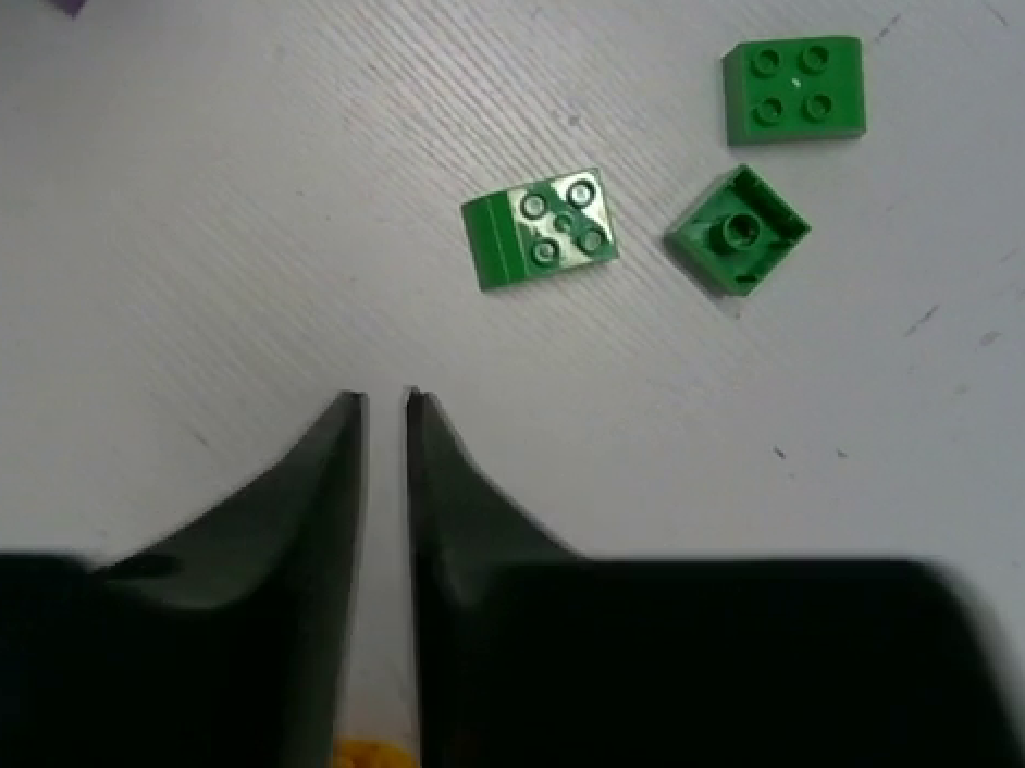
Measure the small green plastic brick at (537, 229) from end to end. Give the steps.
True size ≈ 4.9 cm
Endpoints: (470, 247), (607, 212)
Size in the image = √((607 - 470)² + (247 - 212)²) = 141 px
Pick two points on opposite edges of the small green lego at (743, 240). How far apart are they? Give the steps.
True size ≈ 3.3 cm
Endpoints: (703, 200), (771, 268)
Size in the image = √((771 - 703)² + (268 - 200)²) = 96 px
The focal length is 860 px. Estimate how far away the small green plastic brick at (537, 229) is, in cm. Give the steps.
Depth = focal length × true size / size in the image = 860 × 4.9 / 141 = 29.9 cm
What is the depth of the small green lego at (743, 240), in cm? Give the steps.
Depth = focal length × true size / size in the image = 860 × 3.3 / 96 = 29.6 cm
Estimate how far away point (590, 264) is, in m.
0.29
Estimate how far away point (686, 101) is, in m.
0.30
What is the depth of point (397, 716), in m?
0.31
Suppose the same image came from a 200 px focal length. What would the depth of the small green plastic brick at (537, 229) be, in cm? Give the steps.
Depth = focal length × true size / size in the image = 200 × 4.9 / 141 = 7.0 cm
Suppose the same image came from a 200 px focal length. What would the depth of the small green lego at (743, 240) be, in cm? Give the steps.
Depth = focal length × true size / size in the image = 200 × 3.3 / 96 = 6.9 cm
